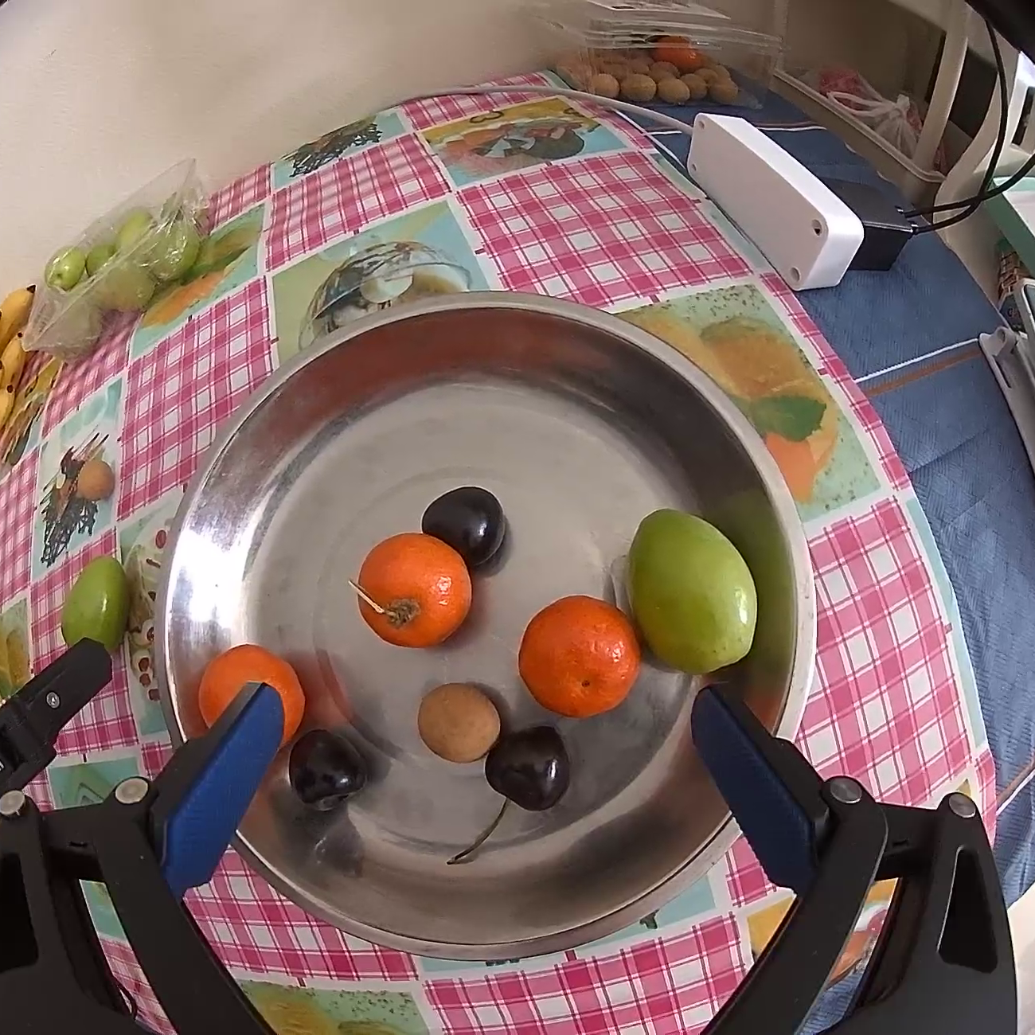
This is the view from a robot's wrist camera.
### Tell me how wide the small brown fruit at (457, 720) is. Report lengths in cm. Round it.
3 cm.

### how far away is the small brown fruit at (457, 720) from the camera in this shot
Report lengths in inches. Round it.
6 in.

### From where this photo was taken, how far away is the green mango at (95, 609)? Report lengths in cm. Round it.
18 cm.

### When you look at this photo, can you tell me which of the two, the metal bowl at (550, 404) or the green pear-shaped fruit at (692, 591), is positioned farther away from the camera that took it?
The metal bowl.

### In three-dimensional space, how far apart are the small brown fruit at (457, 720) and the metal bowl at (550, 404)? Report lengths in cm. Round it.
12 cm.

